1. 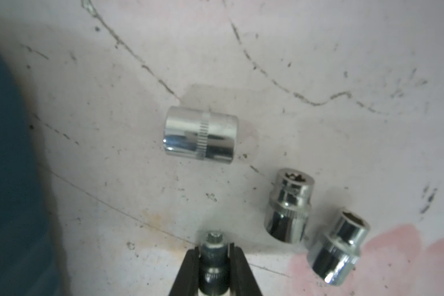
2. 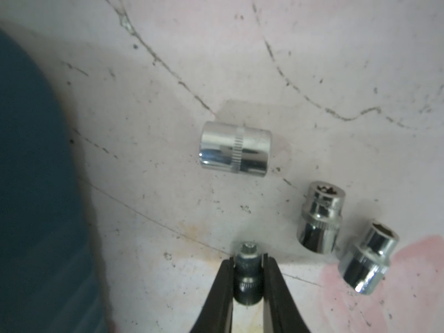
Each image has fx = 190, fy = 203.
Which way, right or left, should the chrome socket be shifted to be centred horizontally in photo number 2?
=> left
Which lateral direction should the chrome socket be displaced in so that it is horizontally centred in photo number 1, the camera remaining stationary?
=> left
